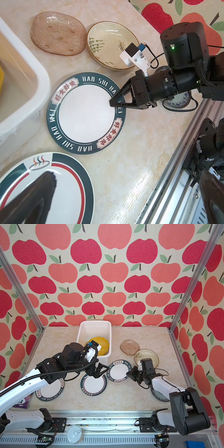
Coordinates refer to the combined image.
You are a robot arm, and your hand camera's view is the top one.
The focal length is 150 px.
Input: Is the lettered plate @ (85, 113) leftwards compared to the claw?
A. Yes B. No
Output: A. Yes
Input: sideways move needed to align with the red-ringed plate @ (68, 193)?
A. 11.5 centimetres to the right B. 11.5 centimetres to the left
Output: B. 11.5 centimetres to the left
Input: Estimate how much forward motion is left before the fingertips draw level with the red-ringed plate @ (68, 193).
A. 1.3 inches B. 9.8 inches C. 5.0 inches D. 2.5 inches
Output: C. 5.0 inches
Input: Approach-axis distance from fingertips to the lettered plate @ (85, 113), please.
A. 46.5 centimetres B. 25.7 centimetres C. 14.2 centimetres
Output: B. 25.7 centimetres
